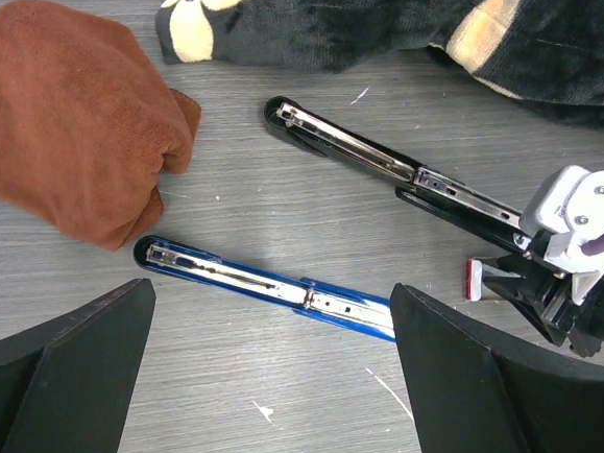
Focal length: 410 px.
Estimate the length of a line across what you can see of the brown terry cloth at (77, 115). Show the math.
True size: about 15.8 cm
Endpoints: (29, 211), (123, 26)
Apparent size = sqrt((123 - 29)^2 + (211 - 26)^2) = 208 px
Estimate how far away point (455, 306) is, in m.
0.381
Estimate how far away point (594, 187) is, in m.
0.219
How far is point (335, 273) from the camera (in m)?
0.364
